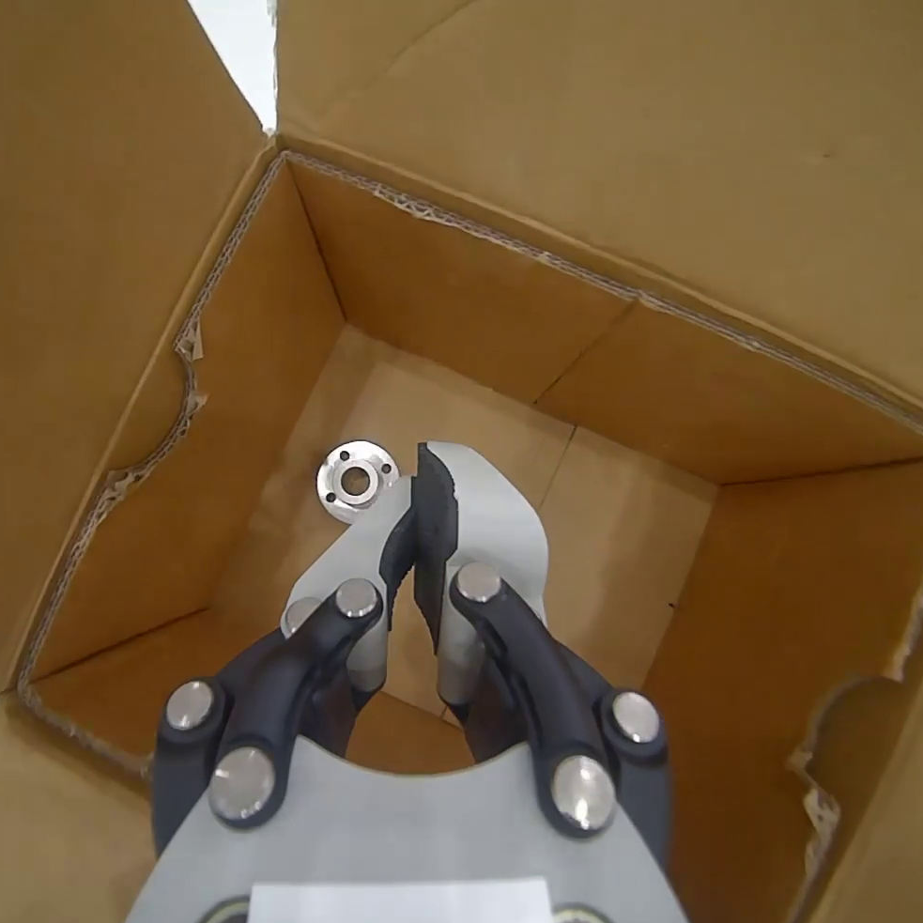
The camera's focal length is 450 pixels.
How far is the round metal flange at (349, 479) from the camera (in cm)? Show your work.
Actual size ~ 5.5 cm
Edges: (323, 506), (382, 447)
Size in the image = sqrt((382 - 323)**2 + (506 - 447)**2) = 83 px
Distance = focal length * actual size / size in the image = 450 * 5.5 / 83 = 29.8 cm
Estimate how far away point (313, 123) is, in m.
0.158
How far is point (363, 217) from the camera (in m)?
0.187
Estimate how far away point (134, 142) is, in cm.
12.1
